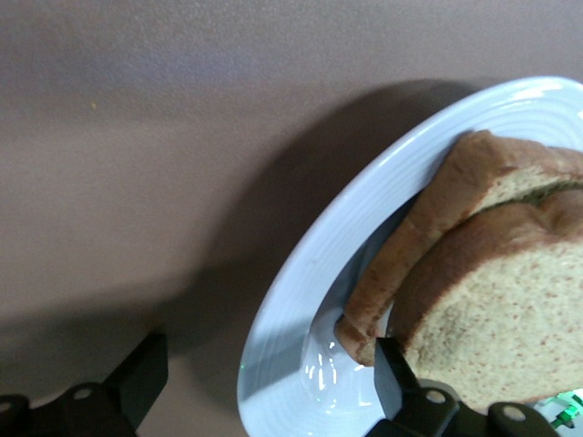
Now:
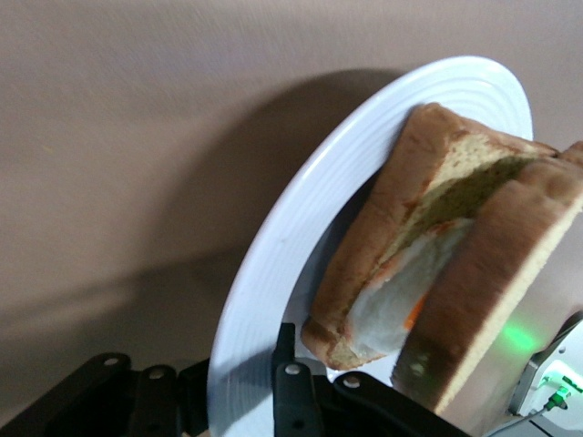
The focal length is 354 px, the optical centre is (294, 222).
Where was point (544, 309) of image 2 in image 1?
hidden
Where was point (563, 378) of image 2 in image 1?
[573, 396]
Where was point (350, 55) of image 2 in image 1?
[421, 63]
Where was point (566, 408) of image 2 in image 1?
[572, 427]
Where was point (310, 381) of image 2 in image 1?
on the gripper
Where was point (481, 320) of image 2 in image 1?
moved
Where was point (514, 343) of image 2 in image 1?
hidden
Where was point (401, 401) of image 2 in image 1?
on the gripper
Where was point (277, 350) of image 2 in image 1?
moved
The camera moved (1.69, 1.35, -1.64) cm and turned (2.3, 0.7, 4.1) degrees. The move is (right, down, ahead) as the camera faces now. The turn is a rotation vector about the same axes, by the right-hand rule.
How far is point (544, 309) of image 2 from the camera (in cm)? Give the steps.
Same point in image 1: hidden, so can't triangulate
Depth ≈ 45.0 cm
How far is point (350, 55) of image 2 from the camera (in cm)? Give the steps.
Same point in image 1: (421, 63)
Lens distortion: small
With the camera's turn undone = (421, 63) rotated by (-2.3, -0.7, -4.1) degrees = (403, 72)
Shift in x = 403 - 350 = 53 px
Pixels from centre = 403 - 294 = 109 px
Depth = (focal length * move right - pixels from centre * move ahead) / shift = (354 * 1.69 - 109 * (-1.64)) / 53 = (598.26 - (-178.76)) / 53 = 777.02 / 53 = 14.7 cm
